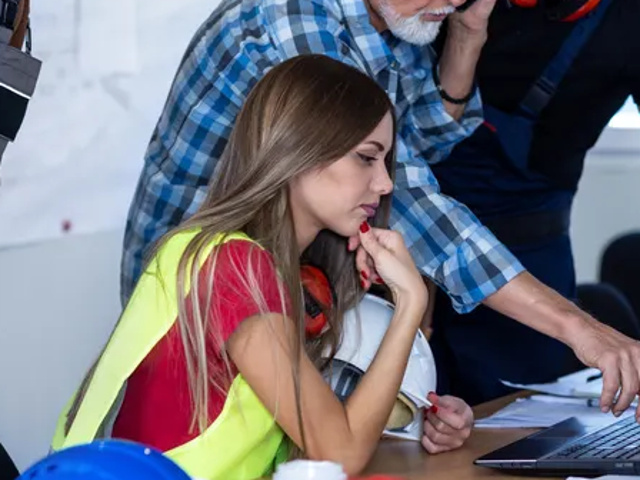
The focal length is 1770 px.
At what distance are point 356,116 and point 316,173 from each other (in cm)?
10

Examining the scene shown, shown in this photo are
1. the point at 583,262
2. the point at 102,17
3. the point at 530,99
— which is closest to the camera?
the point at 530,99

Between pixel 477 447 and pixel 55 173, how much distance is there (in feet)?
6.15

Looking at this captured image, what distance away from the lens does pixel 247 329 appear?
2173 mm

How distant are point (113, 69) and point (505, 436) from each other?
198 centimetres

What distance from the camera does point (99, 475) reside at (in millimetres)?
1509

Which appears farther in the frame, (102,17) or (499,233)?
(102,17)

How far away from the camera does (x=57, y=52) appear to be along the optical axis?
3932 millimetres

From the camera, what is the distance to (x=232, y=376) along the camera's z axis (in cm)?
222

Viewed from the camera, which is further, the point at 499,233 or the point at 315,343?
the point at 499,233

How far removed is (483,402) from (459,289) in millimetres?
441

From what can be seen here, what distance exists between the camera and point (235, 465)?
2.16m

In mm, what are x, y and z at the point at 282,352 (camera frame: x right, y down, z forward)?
(-46, 137, 2158)

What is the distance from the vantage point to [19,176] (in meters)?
3.86

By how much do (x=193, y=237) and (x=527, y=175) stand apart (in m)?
1.10

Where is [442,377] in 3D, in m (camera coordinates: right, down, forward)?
(0.21, 0.24, 3.10)

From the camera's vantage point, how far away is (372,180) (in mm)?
2353

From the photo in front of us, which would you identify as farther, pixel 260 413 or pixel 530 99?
pixel 530 99

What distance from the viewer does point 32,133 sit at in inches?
152

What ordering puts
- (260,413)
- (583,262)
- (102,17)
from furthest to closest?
(583,262), (102,17), (260,413)

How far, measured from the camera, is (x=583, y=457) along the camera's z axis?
6.92 feet

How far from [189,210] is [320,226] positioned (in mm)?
353

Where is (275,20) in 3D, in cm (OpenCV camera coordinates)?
(-6, -31, 252)
